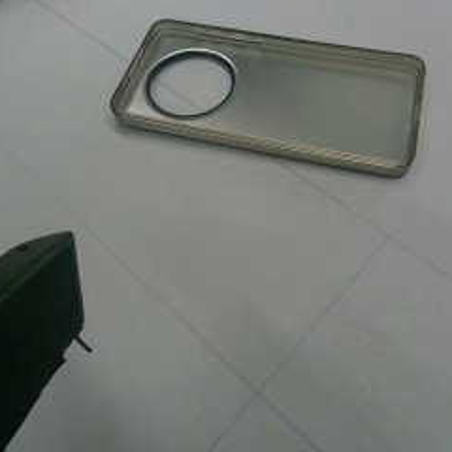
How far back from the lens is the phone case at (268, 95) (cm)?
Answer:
Along the camera's viewing axis, the phone case at (268, 95) is 23.8 centimetres out.
